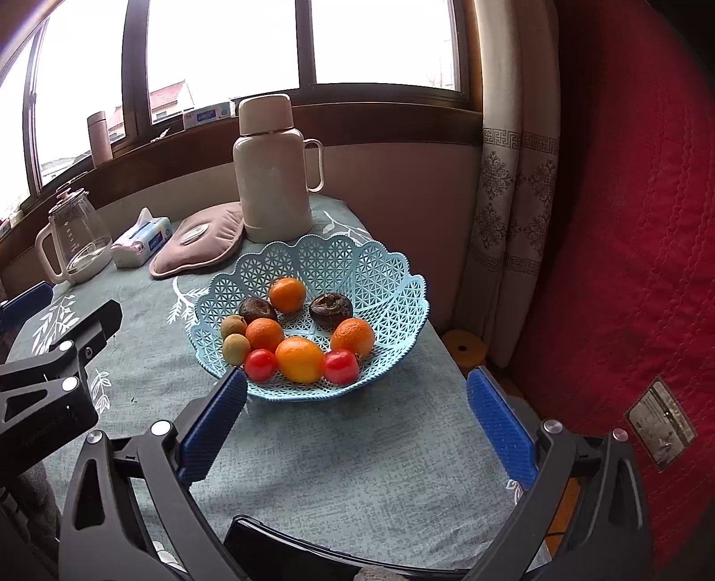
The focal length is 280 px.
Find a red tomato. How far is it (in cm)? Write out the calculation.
Location: (341, 370)
Edge pixels: (324, 366), (358, 367)
Size in the image = √((358 − 324)² + (367 − 366)²) = 34 px
Physical size ≈ 2.6 cm
Distance = focal length × physical size / size in the image = 280 × 2.6 / 34 = 21.4 cm
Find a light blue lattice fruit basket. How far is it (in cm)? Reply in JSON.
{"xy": [373, 277], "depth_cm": 29.8}
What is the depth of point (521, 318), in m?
0.857
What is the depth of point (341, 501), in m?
0.139
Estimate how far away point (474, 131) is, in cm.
68.5
